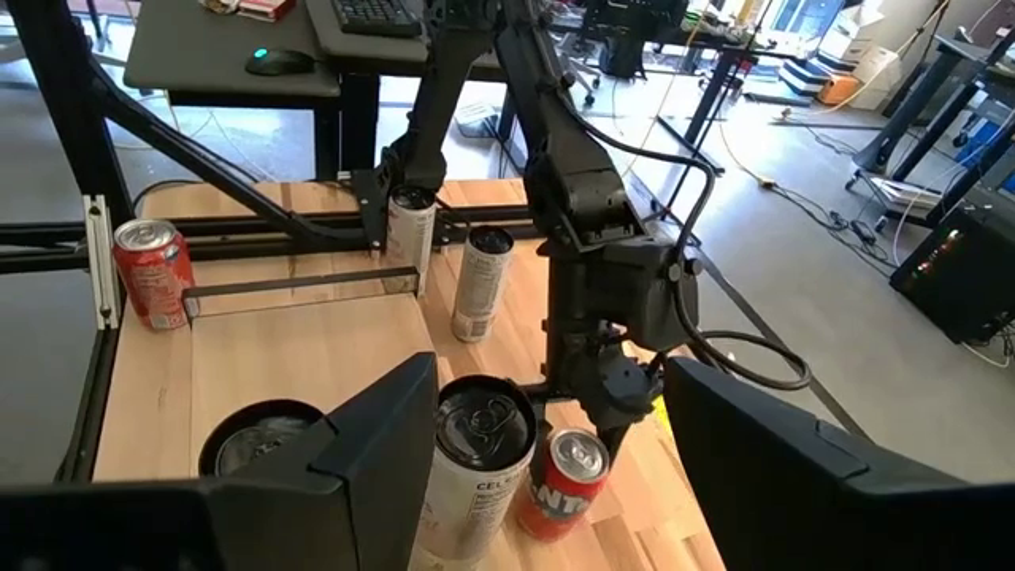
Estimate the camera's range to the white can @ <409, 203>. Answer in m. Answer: About 0.633 m
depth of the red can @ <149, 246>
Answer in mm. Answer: About 531 mm
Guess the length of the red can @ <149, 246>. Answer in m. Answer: About 0.126 m
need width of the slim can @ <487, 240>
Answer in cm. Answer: About 5.4 cm
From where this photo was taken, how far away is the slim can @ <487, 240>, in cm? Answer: About 61.0 cm
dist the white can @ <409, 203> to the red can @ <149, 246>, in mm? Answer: About 278 mm
